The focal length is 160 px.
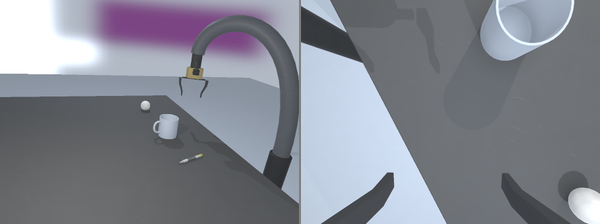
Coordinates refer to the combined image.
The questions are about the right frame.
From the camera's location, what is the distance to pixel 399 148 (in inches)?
41.42

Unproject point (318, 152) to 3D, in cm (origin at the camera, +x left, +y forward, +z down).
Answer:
(88.6, 105.0, 27.0)

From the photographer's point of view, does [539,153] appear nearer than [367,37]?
No

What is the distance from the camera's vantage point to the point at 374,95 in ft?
3.298

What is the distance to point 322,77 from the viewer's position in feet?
3.242

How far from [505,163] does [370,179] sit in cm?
107.6

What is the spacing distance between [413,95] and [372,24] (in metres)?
0.139

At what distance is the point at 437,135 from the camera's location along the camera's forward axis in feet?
0.976

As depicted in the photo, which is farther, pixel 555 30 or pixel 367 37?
pixel 367 37

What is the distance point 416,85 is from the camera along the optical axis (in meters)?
0.285

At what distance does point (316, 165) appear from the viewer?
106.2 centimetres

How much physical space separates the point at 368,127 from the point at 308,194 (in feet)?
2.115

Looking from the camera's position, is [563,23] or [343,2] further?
[343,2]

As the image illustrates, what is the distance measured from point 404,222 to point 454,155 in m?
1.133

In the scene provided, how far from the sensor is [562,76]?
0.286m

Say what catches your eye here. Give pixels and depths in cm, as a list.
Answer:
- mug [523, 25]: 27.0 cm
- ball [585, 205]: 26.9 cm

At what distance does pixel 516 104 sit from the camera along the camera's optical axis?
29.2cm

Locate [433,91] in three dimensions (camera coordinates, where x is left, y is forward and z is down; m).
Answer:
(0.031, 0.287, -0.037)
